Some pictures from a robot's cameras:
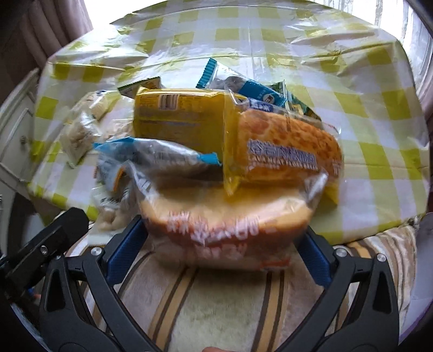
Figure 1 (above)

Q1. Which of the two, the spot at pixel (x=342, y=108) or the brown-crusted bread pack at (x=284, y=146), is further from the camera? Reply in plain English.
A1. In terms of distance to the camera, between the spot at pixel (x=342, y=108) and the brown-crusted bread pack at (x=284, y=146) the larger belongs to the spot at pixel (x=342, y=108).

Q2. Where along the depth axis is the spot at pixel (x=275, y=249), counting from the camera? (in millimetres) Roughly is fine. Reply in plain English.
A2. The spot at pixel (x=275, y=249) lies at roughly 77 mm from the camera.

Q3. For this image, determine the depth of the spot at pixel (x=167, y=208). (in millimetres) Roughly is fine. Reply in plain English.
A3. The camera's distance to the spot at pixel (x=167, y=208) comes out to 84 mm.

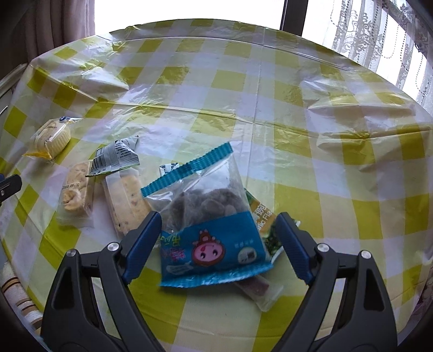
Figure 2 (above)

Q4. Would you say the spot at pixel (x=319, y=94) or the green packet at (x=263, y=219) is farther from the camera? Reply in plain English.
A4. Of the spot at pixel (x=319, y=94) and the green packet at (x=263, y=219), the camera is farther from the spot at pixel (x=319, y=94).

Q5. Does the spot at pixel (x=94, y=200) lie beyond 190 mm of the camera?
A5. No.

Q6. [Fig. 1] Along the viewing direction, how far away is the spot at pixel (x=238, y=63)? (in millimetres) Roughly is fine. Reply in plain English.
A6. The distance from the camera to the spot at pixel (x=238, y=63) is 268 mm.

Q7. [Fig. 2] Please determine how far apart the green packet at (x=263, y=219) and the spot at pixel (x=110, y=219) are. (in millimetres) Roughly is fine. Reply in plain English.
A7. The straight-line distance between the green packet at (x=263, y=219) and the spot at pixel (x=110, y=219) is 134 mm.

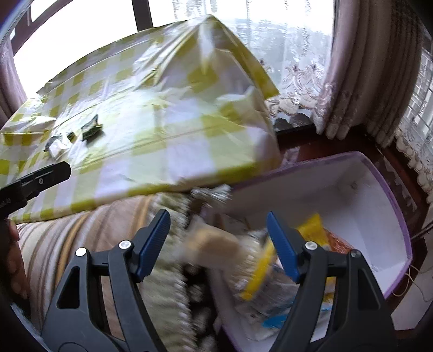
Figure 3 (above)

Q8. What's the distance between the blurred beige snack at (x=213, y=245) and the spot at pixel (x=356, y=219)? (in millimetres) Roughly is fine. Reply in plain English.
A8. A string stretched from the blurred beige snack at (x=213, y=245) to the spot at pixel (x=356, y=219) would measure 332 mm.

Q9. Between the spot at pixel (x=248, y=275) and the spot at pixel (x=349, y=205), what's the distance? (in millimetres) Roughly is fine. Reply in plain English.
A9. The distance separating the spot at pixel (x=248, y=275) and the spot at pixel (x=349, y=205) is roughly 292 mm.

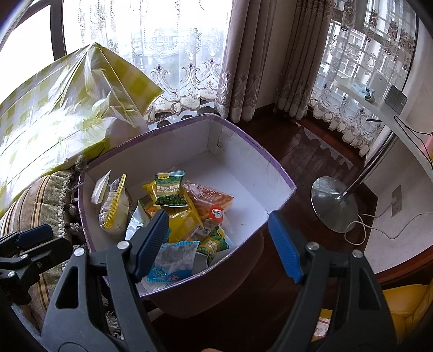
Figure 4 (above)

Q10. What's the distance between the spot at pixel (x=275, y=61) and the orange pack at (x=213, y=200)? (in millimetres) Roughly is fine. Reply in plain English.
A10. The distance from the spot at pixel (x=275, y=61) to the orange pack at (x=213, y=200) is 1228 mm.

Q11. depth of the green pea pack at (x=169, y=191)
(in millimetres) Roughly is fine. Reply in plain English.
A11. The distance between the lens and the green pea pack at (x=169, y=191) is 254 mm.

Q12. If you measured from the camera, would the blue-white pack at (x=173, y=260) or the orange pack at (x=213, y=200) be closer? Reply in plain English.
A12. Between the blue-white pack at (x=173, y=260) and the orange pack at (x=213, y=200), the lens is nearest to the blue-white pack.

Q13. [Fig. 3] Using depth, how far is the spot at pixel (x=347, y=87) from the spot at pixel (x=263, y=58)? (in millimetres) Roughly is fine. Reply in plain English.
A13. A string stretched from the spot at pixel (x=347, y=87) to the spot at pixel (x=263, y=58) would measure 504 mm.

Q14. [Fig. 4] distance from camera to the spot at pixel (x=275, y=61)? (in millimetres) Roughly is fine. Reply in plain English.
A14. Looking through the camera, the spot at pixel (x=275, y=61) is about 1033 mm away.

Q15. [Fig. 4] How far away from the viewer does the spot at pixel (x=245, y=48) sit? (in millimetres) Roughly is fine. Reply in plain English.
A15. The spot at pixel (x=245, y=48) lies at roughly 768 mm from the camera.

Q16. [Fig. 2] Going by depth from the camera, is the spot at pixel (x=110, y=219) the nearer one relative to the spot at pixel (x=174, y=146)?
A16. Yes.

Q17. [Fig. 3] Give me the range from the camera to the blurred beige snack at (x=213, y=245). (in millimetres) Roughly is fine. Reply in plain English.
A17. The z-distance from the camera to the blurred beige snack at (x=213, y=245) is 134 mm.

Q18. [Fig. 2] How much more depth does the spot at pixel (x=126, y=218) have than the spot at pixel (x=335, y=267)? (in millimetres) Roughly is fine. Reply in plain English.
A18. Subtracting the depth of the spot at pixel (x=335, y=267) from that of the spot at pixel (x=126, y=218) gives 61 mm.

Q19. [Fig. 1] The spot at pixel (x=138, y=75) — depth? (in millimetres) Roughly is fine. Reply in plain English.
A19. The spot at pixel (x=138, y=75) has a depth from the camera of 300 mm.

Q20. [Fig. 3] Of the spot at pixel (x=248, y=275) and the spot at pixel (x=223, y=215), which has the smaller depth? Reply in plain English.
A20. Depth-wise, of the spot at pixel (x=248, y=275) and the spot at pixel (x=223, y=215), the nearer is the spot at pixel (x=248, y=275).

